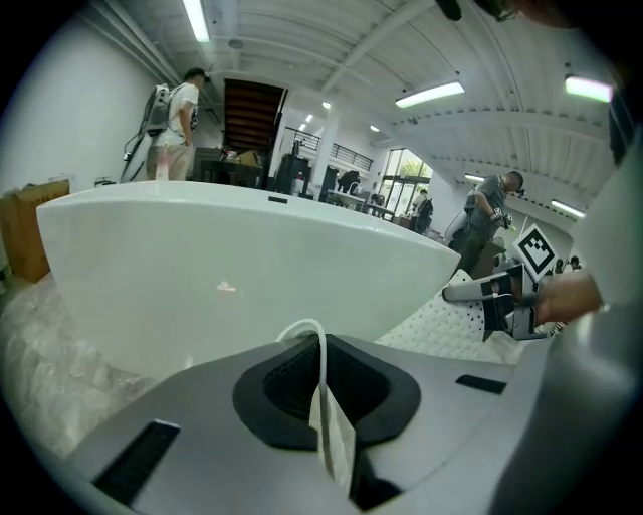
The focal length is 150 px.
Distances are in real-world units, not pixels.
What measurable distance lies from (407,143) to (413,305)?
4.740m

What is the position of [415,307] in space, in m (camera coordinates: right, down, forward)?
(0.410, 0.213, 0.585)

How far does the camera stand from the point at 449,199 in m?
4.690

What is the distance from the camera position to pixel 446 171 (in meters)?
3.992

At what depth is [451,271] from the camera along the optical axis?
0.594 meters

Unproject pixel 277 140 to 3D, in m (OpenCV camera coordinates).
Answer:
(-0.939, -2.561, 2.757)

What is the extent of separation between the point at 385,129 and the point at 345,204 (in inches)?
90.08

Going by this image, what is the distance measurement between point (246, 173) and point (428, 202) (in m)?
4.065

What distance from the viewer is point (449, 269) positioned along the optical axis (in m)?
0.581

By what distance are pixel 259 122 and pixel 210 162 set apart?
92.55 inches

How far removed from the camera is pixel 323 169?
9.556 ft

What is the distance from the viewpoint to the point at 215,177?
2306 mm

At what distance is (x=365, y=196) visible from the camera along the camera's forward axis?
3.805 m

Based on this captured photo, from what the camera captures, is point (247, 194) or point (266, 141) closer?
point (247, 194)

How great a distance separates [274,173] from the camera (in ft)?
9.975

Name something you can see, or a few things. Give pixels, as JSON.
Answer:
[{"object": "backpack-wearing person", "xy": [174, 118]}]
